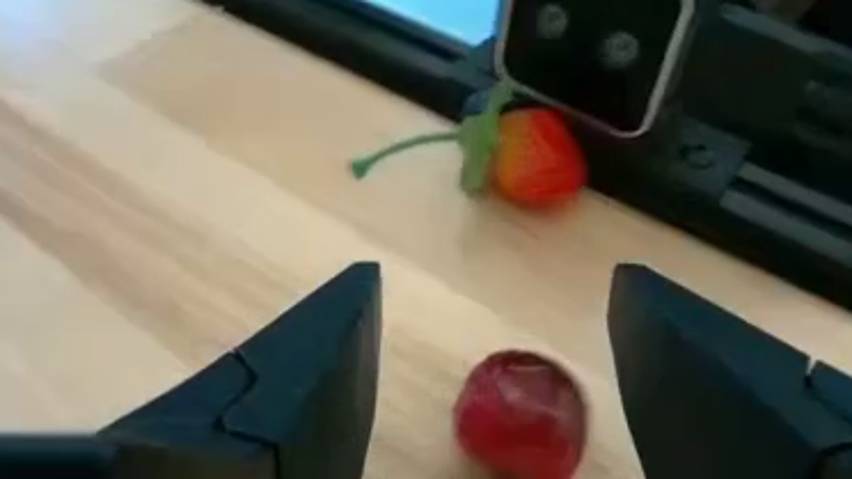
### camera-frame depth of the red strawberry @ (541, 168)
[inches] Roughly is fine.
7 inches

